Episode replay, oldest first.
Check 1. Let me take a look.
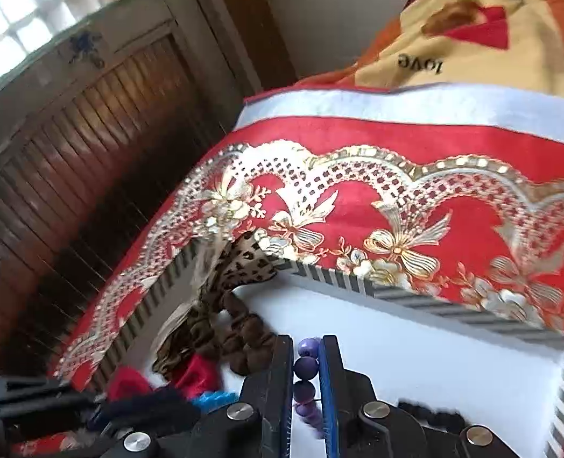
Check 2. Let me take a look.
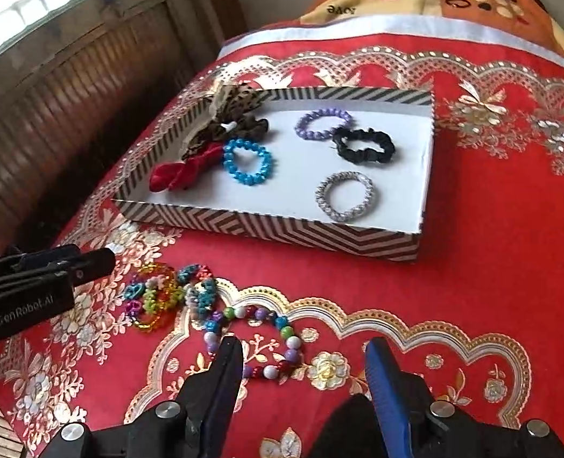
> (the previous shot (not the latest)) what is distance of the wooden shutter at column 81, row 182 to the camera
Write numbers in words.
forty-five centimetres
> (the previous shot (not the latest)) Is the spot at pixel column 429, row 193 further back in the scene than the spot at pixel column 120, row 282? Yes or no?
no
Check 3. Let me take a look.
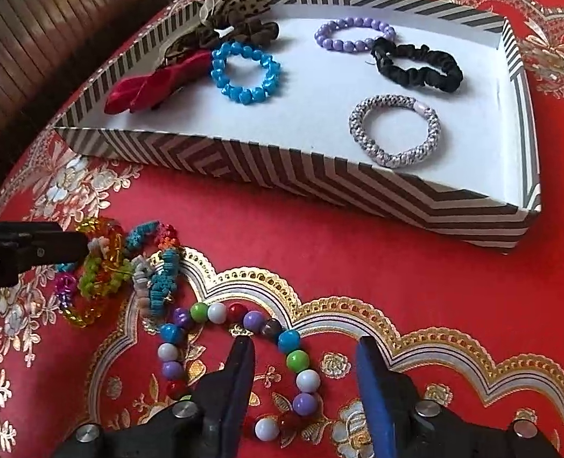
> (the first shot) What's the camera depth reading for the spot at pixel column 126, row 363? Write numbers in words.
twenty-six centimetres
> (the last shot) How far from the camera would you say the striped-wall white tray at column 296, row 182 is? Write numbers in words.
sixteen centimetres
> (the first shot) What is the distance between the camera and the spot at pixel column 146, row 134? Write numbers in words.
fifty-three centimetres
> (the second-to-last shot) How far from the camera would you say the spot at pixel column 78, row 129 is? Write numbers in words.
fifty-four centimetres
